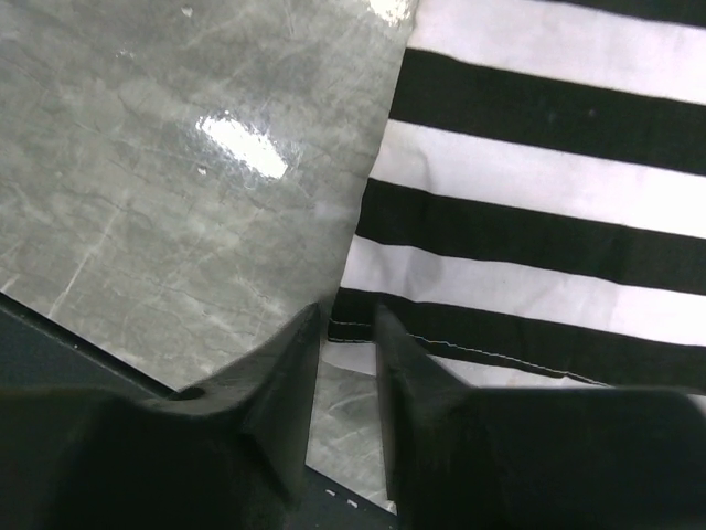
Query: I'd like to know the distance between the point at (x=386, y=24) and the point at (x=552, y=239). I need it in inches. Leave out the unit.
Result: 3.2
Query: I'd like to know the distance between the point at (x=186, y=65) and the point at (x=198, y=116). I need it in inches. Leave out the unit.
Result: 0.6
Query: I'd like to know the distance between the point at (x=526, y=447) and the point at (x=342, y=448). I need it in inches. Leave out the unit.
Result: 6.2
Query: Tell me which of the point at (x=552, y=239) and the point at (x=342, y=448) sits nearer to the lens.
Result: point at (x=552, y=239)
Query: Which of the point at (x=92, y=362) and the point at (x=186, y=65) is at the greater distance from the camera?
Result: point at (x=92, y=362)
